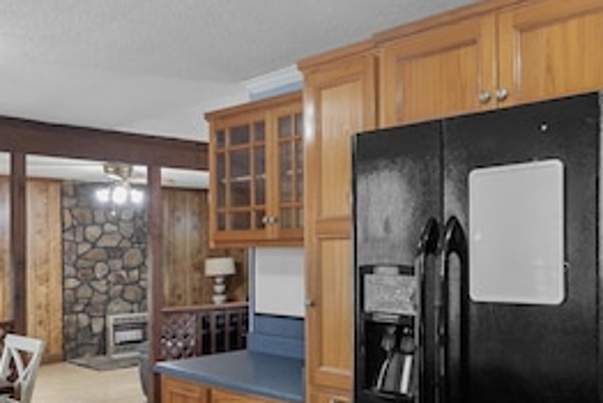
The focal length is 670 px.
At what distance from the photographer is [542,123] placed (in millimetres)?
1711

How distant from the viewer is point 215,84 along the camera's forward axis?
441 centimetres

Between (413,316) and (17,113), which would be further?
(17,113)

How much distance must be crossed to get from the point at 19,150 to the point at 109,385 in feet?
10.2

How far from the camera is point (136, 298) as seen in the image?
9.65m

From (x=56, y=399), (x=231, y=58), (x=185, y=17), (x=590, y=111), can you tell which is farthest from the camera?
(x=56, y=399)

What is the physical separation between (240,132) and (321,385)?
171 cm

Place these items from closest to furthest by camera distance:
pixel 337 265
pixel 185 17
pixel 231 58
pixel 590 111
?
pixel 590 111
pixel 337 265
pixel 185 17
pixel 231 58

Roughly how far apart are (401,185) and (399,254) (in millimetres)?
217

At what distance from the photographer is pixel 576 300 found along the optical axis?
1600 mm

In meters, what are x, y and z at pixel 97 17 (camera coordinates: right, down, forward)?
(-0.89, -0.81, 3.17)

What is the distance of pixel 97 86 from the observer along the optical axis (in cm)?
447

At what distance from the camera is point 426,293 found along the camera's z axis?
193 cm

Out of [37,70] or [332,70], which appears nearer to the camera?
[332,70]

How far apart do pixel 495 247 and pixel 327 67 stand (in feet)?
3.87

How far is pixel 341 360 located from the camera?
8.19ft

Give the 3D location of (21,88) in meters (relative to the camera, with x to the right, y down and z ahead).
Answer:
(-1.75, -0.70, 4.55)

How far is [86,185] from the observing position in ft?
30.5

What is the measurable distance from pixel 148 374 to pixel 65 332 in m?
3.24

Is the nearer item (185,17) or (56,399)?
(185,17)

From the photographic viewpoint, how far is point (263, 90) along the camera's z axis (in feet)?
14.0

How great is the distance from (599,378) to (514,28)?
1.04 metres

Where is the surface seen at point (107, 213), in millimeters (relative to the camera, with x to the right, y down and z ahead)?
(-2597, 186, 9498)
